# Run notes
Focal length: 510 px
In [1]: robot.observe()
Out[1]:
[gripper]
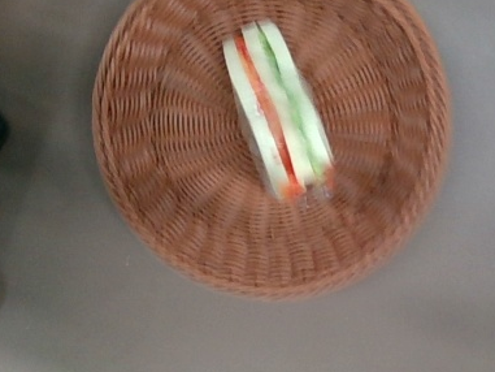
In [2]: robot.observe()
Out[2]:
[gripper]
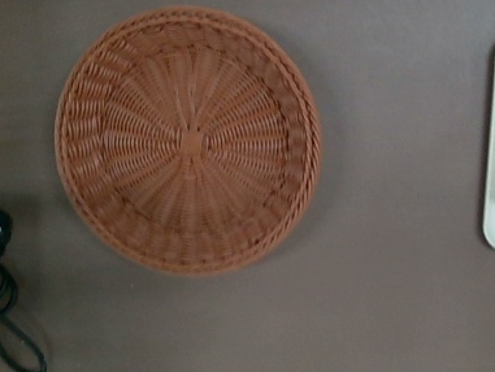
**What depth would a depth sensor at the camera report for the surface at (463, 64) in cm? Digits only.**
57.1

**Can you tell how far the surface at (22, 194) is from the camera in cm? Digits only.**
63.0

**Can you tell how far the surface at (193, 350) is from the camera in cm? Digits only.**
65.4

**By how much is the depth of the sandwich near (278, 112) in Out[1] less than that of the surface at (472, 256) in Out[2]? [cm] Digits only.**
24.2

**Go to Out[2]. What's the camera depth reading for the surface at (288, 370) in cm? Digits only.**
65.1

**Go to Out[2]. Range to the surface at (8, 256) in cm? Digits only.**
64.5

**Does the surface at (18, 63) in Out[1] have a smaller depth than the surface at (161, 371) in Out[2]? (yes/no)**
yes

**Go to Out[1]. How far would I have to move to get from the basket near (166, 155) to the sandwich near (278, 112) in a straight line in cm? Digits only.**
14.1

